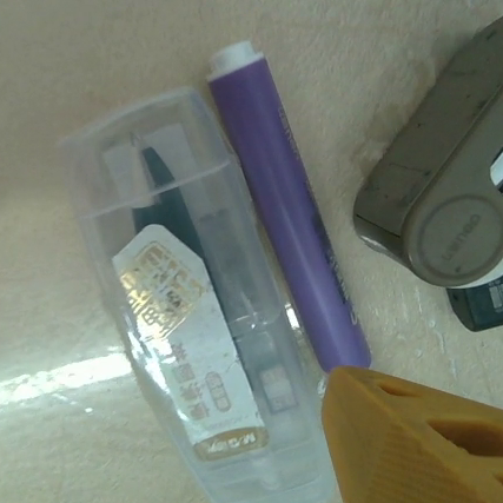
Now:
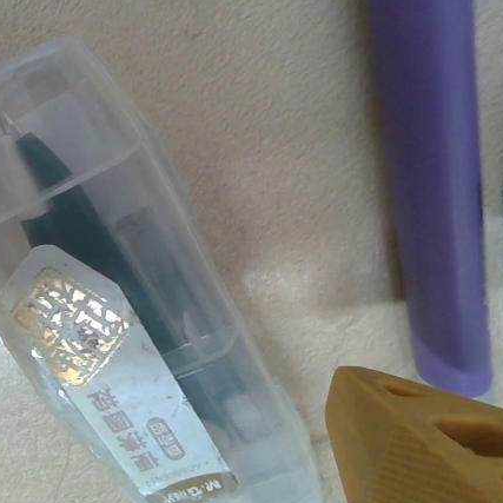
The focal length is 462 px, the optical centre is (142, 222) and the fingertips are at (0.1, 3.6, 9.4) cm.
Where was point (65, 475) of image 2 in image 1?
[62, 482]
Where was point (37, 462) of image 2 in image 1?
[39, 473]
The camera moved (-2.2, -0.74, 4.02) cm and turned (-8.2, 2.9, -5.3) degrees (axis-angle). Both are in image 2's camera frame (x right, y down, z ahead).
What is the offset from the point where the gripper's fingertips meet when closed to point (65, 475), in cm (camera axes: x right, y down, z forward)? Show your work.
In image 1: (62, 482)
Lens distortion: small
With the camera's turn undone = (62, 482) rotated by (8.2, -2.9, 5.3) degrees = (24, 394)
Parallax in y = 394 - 475 = -81 px
Pixels from centre = 394 - 222 = 172 px
Depth = (focal length × move down - pixels from centre × move ahead) / parallax = (462 × (-0.74) - 172 × 4.02) / (-81) = (-341.88 - 691.44) / (-81) = -1033.32 / (-81) = 12.8 cm
Right of the camera = (x - centre x) × depth / focal length = (65 - 142) × 12.8 / 462 = -2.1 cm
Down from the camera = (y - centre y) × depth / focal length = (475 - 222) × 12.8 / 462 = 7.0 cm
From the fingertips = (right, down, depth) - fingertips = (-2.1, 7.0, 12.8) - (0.1, 3.6, 9.4) = (-2.2, 3.4, 3.4) cm
If I closed now, would that point be between the fingertips? no
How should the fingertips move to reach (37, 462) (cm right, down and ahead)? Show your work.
In image 1: (39, 473)
Lens distortion: small
With the camera's turn undone = (39, 473) rotated by (8.2, -2.9, 5.3) degrees = (3, 385)
Parallax in y = 385 - 462 = -77 px
Pixels from centre = 385 - 222 = 163 px
Depth = (focal length × move down - pixels from centre × move ahead) / parallax = (462 × (-0.74) - 163 × 4.02) / (-77) = (-341.88 - 655.26) / (-77) = -997.14 / (-77) = 12.9 cm
Right of the camera = (x - centre x) × depth / focal length = (37 - 142) × 12.9 / 462 = -2.9 cm
Down from the camera = (y - centre y) × depth / focal length = (462 - 222) × 12.9 / 462 = 6.7 cm
From the fingertips = (right, down, depth) - fingertips = (-2.9, 6.7, 12.9) - (0.1, 3.6, 9.4) = (-3.0, 3.1, 3.5) cm
If I closed now, would that point be between the fingertips? no
